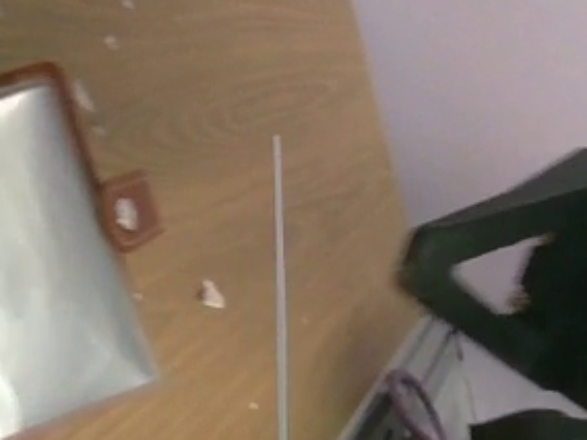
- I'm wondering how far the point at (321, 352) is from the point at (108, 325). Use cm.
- approximately 25.7 centimeters
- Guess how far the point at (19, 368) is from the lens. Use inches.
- approximately 8.8 inches
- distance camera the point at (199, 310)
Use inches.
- approximately 14.2 inches
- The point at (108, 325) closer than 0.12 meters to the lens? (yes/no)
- no
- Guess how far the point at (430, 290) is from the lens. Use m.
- approximately 0.184 meters
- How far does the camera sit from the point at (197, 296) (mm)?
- approximately 361 millimeters
